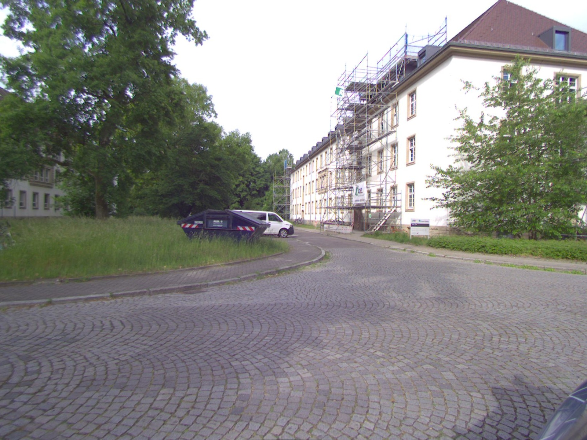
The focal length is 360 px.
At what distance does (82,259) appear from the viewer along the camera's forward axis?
9.28 m

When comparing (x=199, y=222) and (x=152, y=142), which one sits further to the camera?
(x=152, y=142)

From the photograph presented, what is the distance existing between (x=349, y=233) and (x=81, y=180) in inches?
895

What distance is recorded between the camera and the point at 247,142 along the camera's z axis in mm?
56384

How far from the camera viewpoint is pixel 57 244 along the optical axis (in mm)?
9352

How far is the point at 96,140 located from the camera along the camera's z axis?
3115 centimetres

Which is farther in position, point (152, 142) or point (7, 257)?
point (152, 142)

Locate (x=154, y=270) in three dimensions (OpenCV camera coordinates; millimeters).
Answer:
(-3674, 1272, 9577)

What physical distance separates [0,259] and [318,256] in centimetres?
984

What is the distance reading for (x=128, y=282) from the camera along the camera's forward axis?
8285mm

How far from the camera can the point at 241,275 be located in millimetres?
9657

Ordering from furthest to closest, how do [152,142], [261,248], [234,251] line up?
[152,142] → [261,248] → [234,251]

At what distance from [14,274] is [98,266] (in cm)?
169

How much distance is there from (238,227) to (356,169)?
2374 cm

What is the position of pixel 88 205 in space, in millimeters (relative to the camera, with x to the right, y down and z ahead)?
(-19766, -1306, 34847)

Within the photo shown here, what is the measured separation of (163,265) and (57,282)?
2590mm

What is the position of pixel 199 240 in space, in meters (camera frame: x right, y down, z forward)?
(-3.27, 0.68, 12.69)

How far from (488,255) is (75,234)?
15.5 meters

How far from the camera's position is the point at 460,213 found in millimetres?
20057

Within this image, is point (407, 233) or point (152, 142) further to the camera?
point (152, 142)

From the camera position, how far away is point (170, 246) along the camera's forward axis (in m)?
11.9

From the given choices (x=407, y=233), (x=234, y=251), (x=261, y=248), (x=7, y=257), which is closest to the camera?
(x=7, y=257)

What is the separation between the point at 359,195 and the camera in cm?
3095
